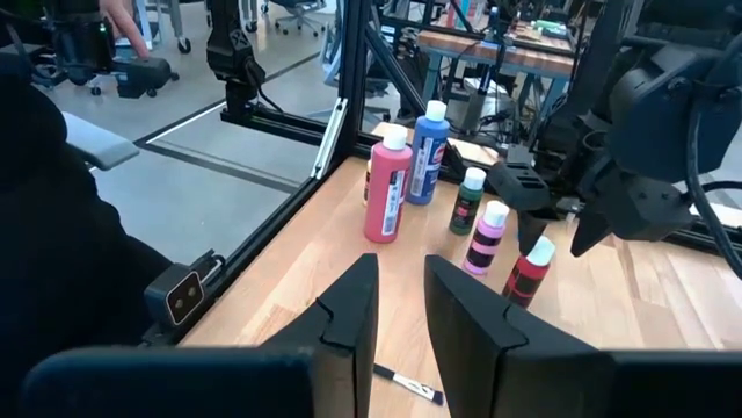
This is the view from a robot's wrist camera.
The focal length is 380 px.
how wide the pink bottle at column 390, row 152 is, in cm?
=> ~4.7 cm.
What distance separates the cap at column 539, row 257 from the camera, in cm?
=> ~40.4 cm.
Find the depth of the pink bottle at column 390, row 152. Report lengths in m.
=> ~0.458 m.
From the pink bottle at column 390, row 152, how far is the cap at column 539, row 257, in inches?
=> ~8.1 in.
